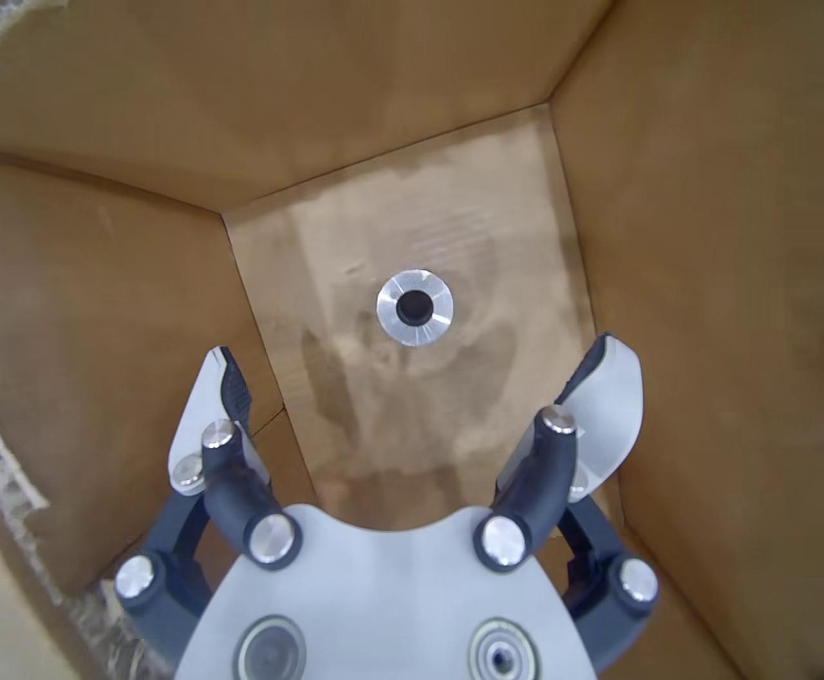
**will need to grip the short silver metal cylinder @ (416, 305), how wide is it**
approximately 0.038 metres

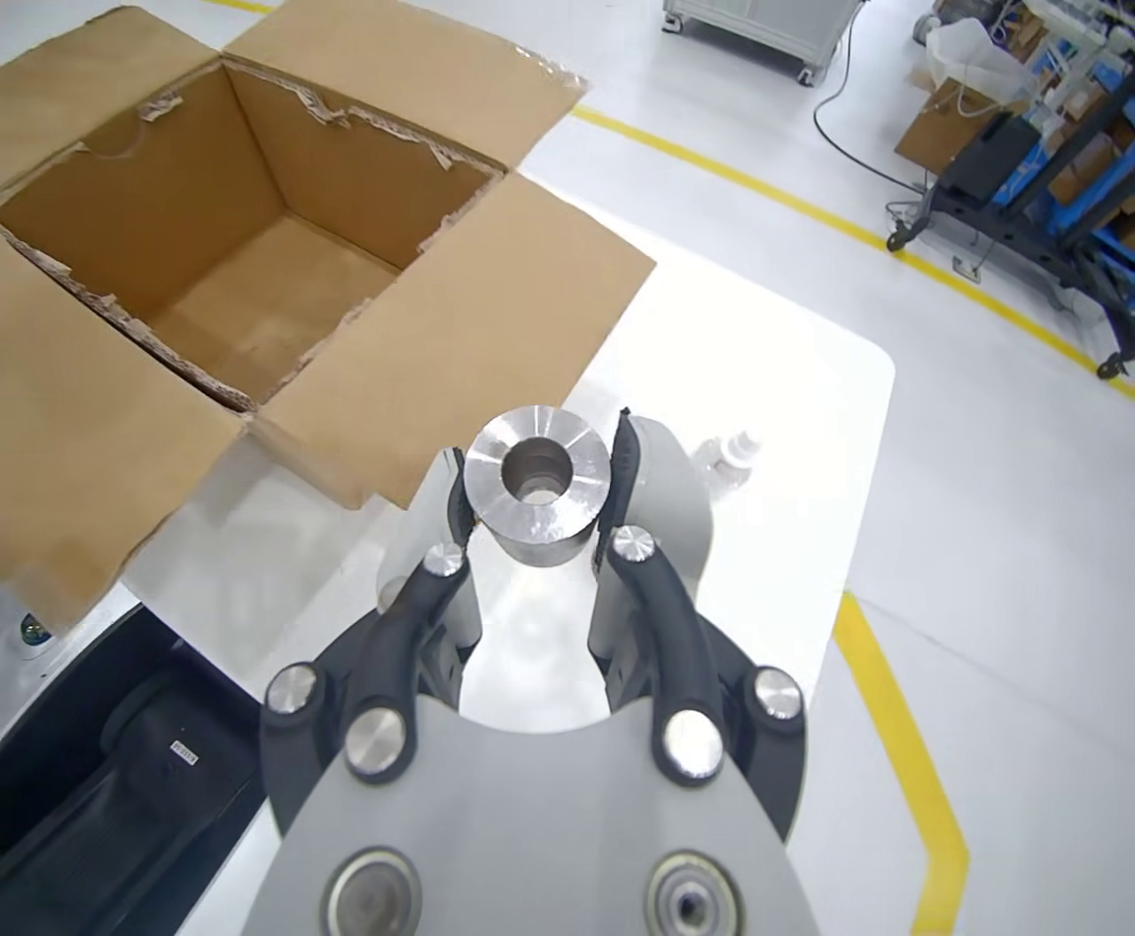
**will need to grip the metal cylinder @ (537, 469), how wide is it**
approximately 0.037 metres

